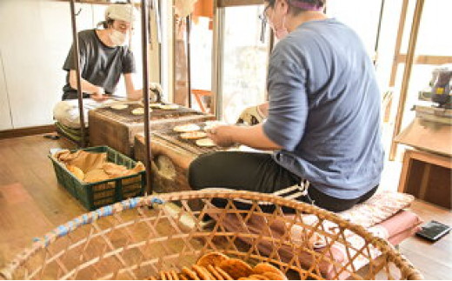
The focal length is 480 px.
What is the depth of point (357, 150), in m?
1.575
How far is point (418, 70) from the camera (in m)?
2.809
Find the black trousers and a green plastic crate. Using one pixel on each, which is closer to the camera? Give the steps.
Black trousers: pixel (259, 179), depth ~ 162.6 cm
Green plastic crate: pixel (103, 187), depth ~ 205.9 cm
Compare the depths: 162.6 < 205.9
Closer: black trousers
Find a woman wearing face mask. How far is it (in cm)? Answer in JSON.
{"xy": [104, 56], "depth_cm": 305.4}
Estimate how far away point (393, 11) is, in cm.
294.8
